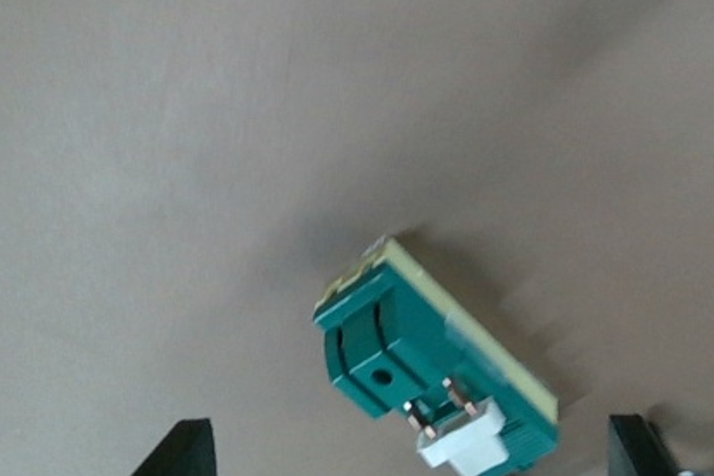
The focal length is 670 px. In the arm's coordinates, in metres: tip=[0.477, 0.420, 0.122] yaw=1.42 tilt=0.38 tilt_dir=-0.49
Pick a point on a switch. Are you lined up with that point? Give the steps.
Switch: pixel (438, 364)
Going straight down, the gripper lands at: (467, 188)
Gap right in the image ~ -0.008 m
Gap up in the image ~ -0.058 m
Image right, in the arm's axes = (cos(yaw), sin(yaw)) = (cos(1.42), sin(1.42)) = (0.150, 0.989)
Image up, in the arm's axes = (-sin(yaw), cos(yaw)) = (-0.989, 0.150)
Move = gap right * image right + gap up * image up = -0.008 * (0.150, 0.989) + (-0.058) * (-0.989, 0.150) = (0.056, -0.017) m
Target = tip + move = (0.477, 0.420) + (0.056, -0.017) = (0.533, 0.403) m
Distance to move = sqrt(0.056**2 + (-0.017)**2) = 0.059 m
Lined up (within 0.02 m)? 0.059 >= 0.02, so no
